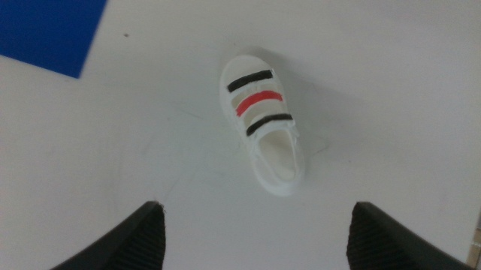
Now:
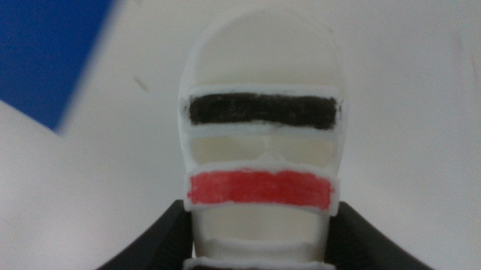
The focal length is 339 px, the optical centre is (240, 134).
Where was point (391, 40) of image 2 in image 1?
out of view
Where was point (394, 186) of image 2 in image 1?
[304, 62]
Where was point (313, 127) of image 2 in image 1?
moved
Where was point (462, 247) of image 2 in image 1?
[373, 92]
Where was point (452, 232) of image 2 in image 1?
[360, 83]
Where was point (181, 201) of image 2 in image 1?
on the gripper
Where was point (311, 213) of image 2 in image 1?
moved
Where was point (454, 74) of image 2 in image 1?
out of view
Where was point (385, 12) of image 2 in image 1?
out of view
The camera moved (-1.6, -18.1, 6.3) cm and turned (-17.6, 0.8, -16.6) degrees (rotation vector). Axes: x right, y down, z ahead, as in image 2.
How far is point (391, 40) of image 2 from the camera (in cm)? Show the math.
In image 1: out of view, so can't triangulate
Depth by eye ≈ 21.1 cm
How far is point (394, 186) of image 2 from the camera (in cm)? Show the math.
In image 1: (304, 62)
Lens distortion: small
With the camera's turn undone = (304, 62) rotated by (17.6, -0.8, 16.6) degrees = (342, -32)
Parallax in y = -32 − 186 = -218 px
Pixels from centre = -32 − 134 = -166 px
Depth = (focal length × move down − pixels from centre × move ahead) / parallax = (339 × (-18.1) − (-166) × 6.3) / (-218) = (-6135.9 − (-1045.8)) / (-218) = -5090.1 / (-218) = 23.3 cm
